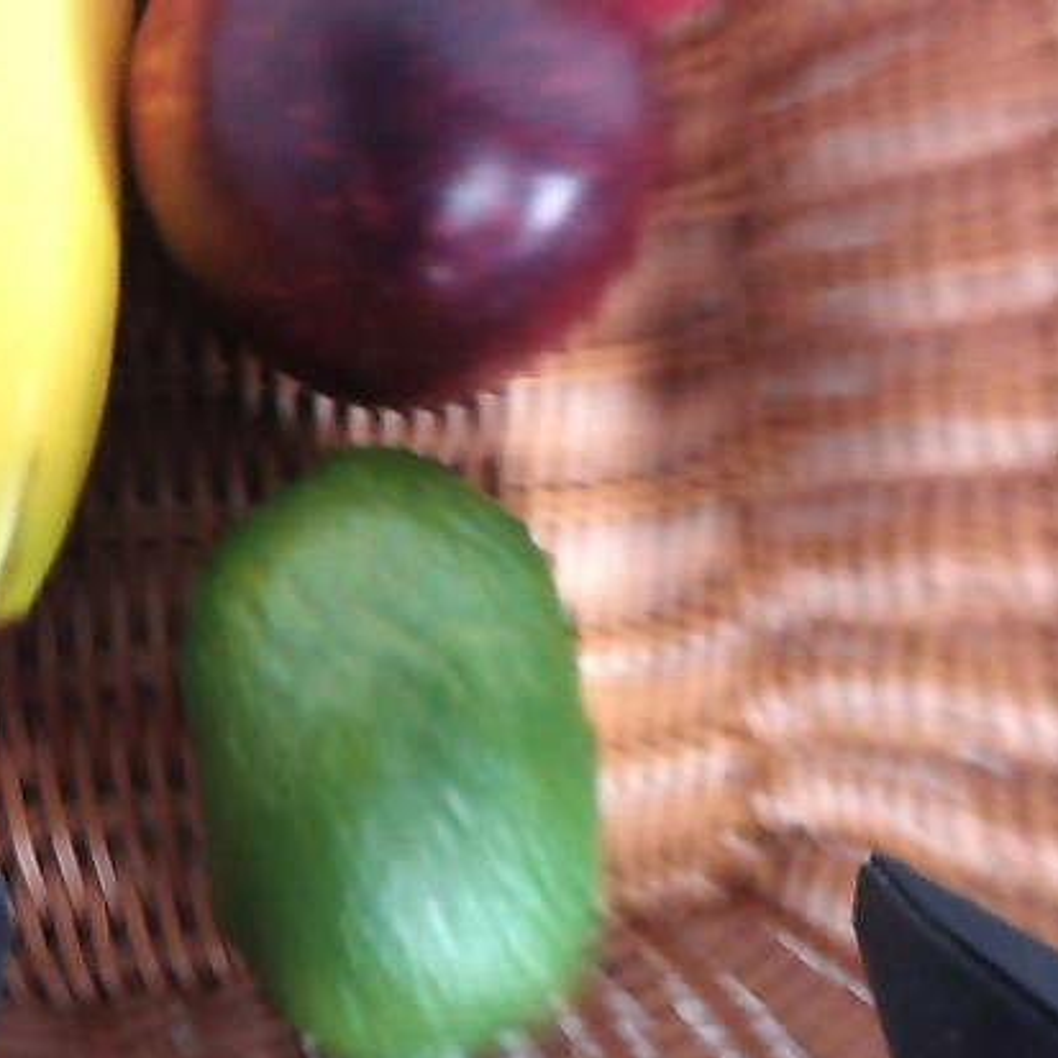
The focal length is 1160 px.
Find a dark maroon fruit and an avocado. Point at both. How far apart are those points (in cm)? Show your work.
Dark maroon fruit: pixel (398, 185), depth ≈ 12.3 cm
Avocado: pixel (380, 664), depth ≈ 13.6 cm
Offset in the image plane ≈ 5.1 cm
Depth offset = 13.6 − 12.3 = 1.3 cm
Straight-line distance = √(offset in the image plane² + depth offset²) = √(5.1² + 1.3²) = 5.3 cm
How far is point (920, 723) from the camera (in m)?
0.17
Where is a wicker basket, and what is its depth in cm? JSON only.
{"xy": [841, 475], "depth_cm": 18.0}
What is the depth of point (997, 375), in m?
0.16
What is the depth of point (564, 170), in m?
0.13
